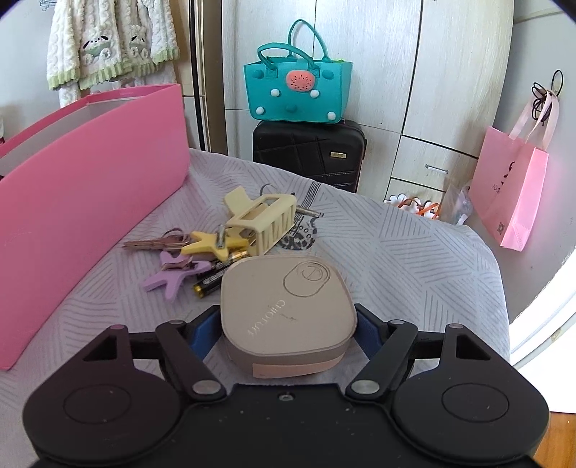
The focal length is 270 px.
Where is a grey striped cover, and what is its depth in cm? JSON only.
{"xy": [414, 259], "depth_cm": 21.0}
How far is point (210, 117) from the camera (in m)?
1.137
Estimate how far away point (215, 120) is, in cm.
106.1
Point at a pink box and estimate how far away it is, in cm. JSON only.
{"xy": [90, 180], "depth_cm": 16.1}
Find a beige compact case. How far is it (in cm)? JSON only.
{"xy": [284, 306], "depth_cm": 12.2}
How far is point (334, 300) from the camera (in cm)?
12.4
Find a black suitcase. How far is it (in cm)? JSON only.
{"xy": [309, 151], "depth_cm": 78.7}
